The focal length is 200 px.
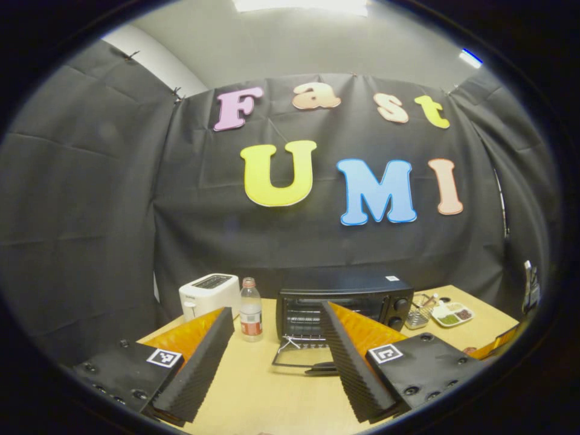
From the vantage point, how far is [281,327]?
1.468 feet

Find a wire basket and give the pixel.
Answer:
[418, 312]

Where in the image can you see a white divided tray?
(451, 314)

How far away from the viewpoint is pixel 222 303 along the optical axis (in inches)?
20.70

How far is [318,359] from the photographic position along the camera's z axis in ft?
1.205

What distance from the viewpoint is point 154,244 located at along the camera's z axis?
838 mm

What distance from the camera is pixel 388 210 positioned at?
78.2cm

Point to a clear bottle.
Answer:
[250, 309]

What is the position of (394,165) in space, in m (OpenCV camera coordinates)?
(0.499, -0.280, 0.792)

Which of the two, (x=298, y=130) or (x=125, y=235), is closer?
(x=125, y=235)

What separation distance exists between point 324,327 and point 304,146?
0.859 meters

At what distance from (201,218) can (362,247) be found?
2.474 feet

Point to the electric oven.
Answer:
(345, 301)

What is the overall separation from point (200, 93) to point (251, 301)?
1440 millimetres

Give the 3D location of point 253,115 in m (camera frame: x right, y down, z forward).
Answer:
(-0.182, -0.633, 0.899)

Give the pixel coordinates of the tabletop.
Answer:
(258, 386)

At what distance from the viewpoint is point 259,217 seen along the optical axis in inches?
32.88

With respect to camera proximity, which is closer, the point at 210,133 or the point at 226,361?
the point at 226,361

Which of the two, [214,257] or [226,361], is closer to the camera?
[226,361]

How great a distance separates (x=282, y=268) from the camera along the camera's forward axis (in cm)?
80.8

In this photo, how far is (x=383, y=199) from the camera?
2.571 feet

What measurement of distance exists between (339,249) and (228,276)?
18.35 inches

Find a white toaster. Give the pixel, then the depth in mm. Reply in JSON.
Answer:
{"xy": [208, 294], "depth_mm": 477}
